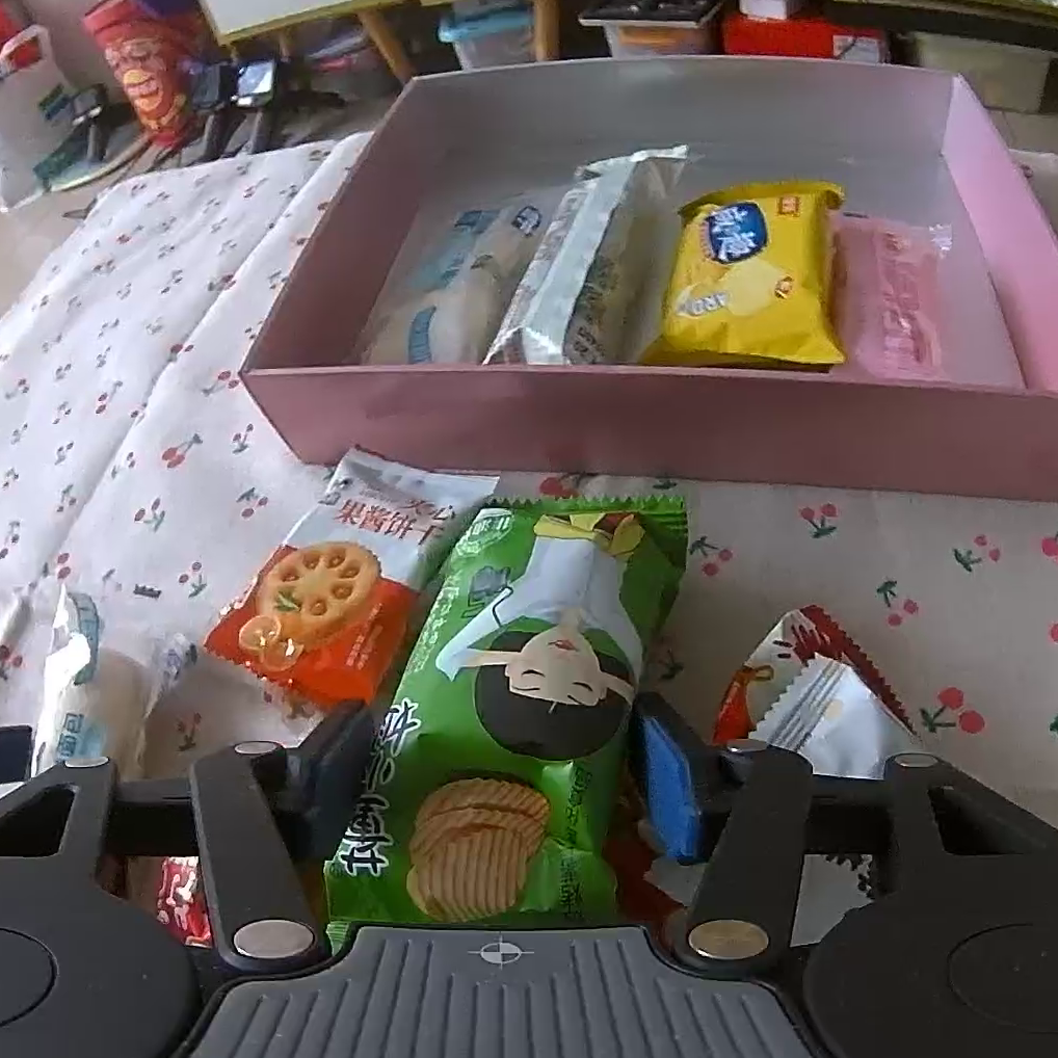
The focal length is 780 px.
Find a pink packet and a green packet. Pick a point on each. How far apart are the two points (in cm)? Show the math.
Pink packet: at (884, 261), depth ≈ 21.6 cm
Green packet: at (486, 800), depth ≈ 11.5 cm
Offset across the image ≈ 17.7 cm
Depth offset = 21.6 − 11.5 = 10.1 cm
Distance = √(offset across the image² + depth offset²) = √(17.7² + 10.1²) = 20.4 cm
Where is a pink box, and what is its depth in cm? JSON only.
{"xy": [907, 139], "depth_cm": 28.2}
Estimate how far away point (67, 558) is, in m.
0.26
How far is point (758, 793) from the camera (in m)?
0.08
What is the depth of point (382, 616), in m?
0.18
